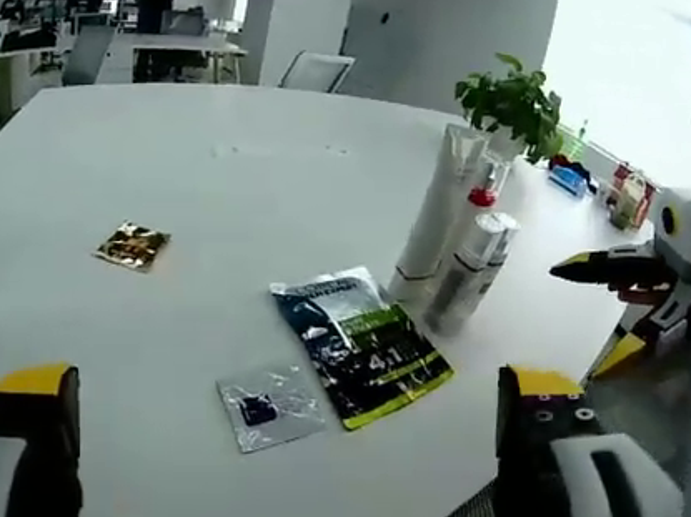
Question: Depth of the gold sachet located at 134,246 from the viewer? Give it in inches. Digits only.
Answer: 12.6

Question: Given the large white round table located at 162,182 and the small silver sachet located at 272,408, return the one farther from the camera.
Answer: large white round table

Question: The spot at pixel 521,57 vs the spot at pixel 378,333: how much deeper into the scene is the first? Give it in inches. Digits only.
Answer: 70.3

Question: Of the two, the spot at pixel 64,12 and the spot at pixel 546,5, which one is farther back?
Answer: spot at pixel 64,12

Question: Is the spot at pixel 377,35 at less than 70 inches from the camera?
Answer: No.

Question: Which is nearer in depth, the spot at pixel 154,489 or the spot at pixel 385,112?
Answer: spot at pixel 154,489

